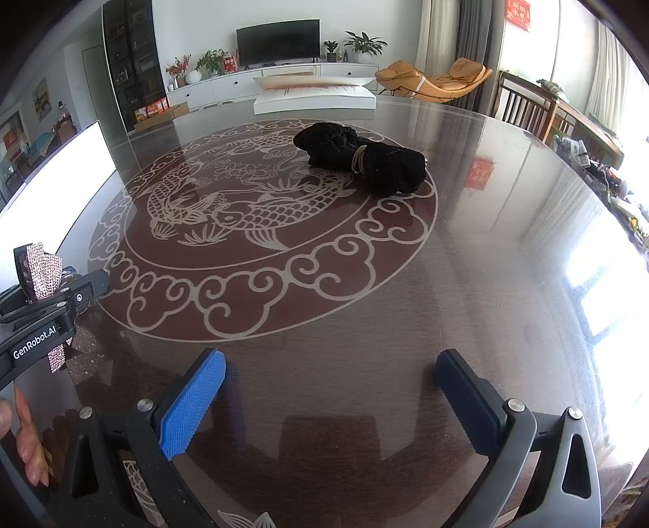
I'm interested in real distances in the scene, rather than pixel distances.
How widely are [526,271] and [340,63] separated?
2.869 meters

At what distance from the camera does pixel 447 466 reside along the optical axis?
9.1 cm

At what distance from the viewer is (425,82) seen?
1.306 m

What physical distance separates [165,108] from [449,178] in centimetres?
328.4

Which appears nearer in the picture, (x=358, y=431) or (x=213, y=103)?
(x=358, y=431)

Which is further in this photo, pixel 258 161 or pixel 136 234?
pixel 258 161

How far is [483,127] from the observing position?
392 millimetres

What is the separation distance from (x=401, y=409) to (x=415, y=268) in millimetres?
93

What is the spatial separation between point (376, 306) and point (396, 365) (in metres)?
0.038

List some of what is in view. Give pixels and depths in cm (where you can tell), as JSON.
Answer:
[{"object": "side table", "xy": [559, 118]}, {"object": "round glossy brown table", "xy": [467, 264], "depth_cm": 16.8}]

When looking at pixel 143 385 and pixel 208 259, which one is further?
pixel 208 259

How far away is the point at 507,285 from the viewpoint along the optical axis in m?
0.157

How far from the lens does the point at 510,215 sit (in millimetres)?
208

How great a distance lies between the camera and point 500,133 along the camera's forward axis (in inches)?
15.51

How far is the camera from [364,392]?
118mm

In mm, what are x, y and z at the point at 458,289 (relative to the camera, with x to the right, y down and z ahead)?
(90, 8, 155)

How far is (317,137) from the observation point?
205 mm

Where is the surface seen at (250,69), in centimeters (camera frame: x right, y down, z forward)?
(-84.1, -227.2, 191.8)
